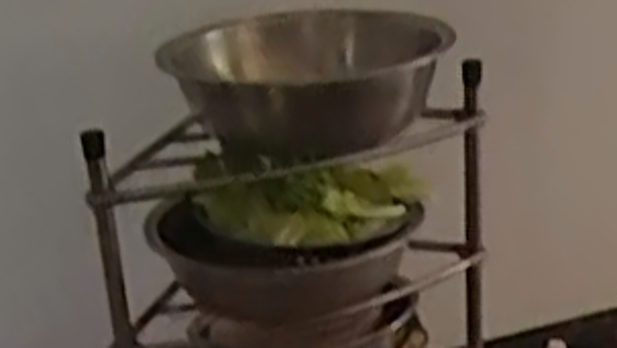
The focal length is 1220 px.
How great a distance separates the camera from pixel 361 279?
1.415 m

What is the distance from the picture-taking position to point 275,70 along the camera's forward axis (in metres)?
1.468

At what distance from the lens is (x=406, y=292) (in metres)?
1.493

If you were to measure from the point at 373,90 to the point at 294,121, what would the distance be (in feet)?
0.307

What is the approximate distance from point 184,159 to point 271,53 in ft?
0.541

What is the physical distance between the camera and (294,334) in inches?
54.07

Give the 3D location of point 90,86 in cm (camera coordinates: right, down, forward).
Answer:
(-22.4, -9.0, 127.0)

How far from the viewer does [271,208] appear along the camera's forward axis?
1.420 metres

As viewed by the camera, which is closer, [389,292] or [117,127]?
[117,127]

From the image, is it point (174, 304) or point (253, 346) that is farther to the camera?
point (174, 304)

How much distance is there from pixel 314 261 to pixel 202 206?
16.4 cm

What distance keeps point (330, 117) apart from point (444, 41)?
0.183 meters

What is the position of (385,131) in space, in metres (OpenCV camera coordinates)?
(0.088, -0.049, 1.395)

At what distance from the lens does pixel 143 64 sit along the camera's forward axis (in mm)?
1352

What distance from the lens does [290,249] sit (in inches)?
55.58

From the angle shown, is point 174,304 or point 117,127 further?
point 174,304

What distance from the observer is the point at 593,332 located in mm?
1997

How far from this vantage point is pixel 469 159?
4.997ft

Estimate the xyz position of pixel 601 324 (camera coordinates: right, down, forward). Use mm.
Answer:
(486, 250, 2009)

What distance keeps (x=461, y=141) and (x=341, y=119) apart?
22.3 centimetres

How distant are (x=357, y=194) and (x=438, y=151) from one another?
12.0 centimetres
